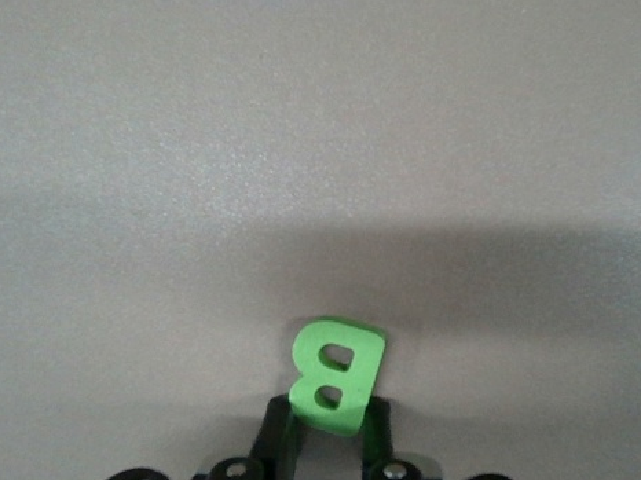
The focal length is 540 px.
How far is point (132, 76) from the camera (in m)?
0.157
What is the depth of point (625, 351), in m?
0.156
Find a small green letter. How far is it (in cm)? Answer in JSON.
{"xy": [325, 373], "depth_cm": 15.0}
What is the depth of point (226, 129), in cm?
15.7
